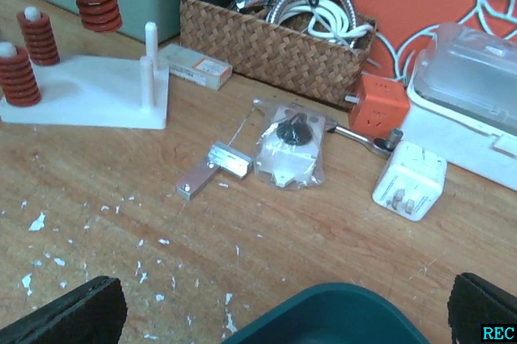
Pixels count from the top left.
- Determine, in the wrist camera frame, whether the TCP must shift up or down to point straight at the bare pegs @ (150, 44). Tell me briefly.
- Should be up.
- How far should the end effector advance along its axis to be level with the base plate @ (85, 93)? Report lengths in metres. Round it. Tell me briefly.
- Roughly 0.31 metres.
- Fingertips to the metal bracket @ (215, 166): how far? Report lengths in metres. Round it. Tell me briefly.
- Approximately 0.27 metres.
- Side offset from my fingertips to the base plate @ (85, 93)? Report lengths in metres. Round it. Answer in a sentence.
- That's 0.23 metres left.
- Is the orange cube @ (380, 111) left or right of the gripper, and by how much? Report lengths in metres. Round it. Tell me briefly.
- 0.12 metres right, roughly.
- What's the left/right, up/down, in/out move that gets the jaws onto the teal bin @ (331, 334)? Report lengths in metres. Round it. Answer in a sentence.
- The fingertips need to go 0.03 metres right, 0.15 metres down and 0.10 metres forward.
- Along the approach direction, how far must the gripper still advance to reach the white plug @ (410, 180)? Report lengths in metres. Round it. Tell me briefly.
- Still 0.23 metres.
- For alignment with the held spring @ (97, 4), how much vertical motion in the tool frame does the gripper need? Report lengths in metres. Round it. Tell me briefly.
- Looks like 0.07 metres up.
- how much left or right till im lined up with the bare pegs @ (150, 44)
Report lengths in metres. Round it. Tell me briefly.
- From here, 0.17 metres left.
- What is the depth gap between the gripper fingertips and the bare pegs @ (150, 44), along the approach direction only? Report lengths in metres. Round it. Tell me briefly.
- Roughly 0.36 metres.
